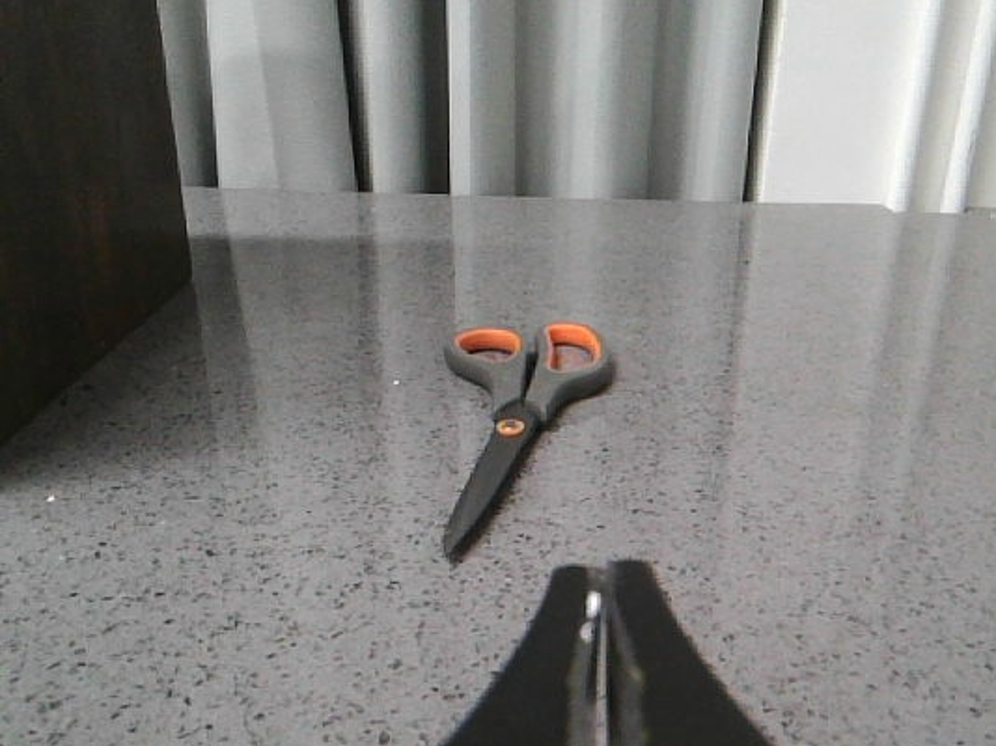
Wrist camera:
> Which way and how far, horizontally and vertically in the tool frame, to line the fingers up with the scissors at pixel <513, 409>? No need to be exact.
3cm left, 7cm down
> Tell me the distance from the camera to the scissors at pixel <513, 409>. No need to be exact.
37cm
